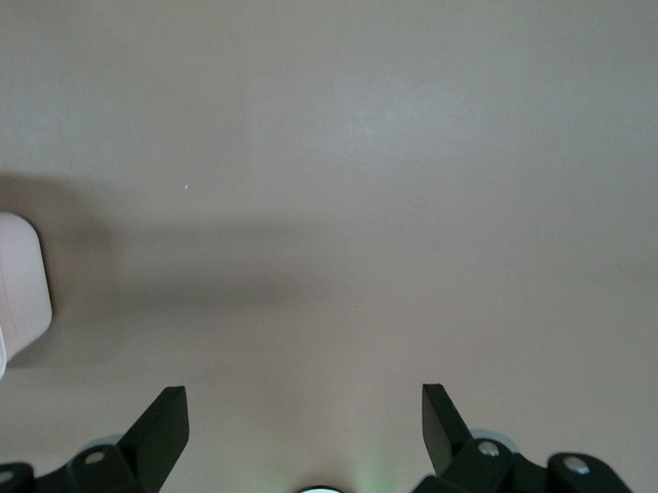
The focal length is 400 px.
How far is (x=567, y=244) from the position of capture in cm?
60.1

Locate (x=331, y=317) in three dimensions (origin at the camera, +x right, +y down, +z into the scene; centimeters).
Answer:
(0.0, 10.8, 61.9)

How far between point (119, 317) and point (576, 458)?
0.65 m

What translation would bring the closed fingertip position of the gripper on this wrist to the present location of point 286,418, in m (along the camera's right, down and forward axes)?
(-0.064, 0.222, 0.491)

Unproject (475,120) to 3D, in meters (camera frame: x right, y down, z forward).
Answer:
(0.203, -0.180, 0.560)

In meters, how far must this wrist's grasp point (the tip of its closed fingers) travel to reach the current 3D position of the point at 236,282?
0.46

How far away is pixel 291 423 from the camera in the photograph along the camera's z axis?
65.7cm

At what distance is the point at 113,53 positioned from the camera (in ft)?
1.75

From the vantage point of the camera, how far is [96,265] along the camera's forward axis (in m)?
0.59

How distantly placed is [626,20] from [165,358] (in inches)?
32.58

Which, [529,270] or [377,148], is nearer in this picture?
[377,148]

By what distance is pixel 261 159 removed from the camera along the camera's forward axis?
1.858 ft

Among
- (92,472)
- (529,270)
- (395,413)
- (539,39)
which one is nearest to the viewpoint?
(92,472)

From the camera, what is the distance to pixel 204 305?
61.1cm

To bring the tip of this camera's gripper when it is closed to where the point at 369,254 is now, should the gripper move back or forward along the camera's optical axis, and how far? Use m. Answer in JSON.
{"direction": "forward", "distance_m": 0.435}

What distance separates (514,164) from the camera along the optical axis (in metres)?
0.57

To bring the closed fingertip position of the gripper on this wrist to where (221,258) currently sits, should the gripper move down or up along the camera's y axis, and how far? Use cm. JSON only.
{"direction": "up", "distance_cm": 4.5}

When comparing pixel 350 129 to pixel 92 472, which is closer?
pixel 92 472

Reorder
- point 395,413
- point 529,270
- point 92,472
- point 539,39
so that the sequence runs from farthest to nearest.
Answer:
point 395,413 > point 529,270 > point 539,39 > point 92,472

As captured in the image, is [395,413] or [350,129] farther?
[395,413]

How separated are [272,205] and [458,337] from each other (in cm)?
35.4

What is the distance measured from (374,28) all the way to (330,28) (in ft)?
0.20

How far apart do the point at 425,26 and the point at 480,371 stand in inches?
20.66

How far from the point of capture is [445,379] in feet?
2.12

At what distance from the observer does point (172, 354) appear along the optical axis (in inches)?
24.69

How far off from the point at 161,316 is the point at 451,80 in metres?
0.55

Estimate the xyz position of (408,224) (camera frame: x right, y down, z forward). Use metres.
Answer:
(0.114, -0.035, 0.590)
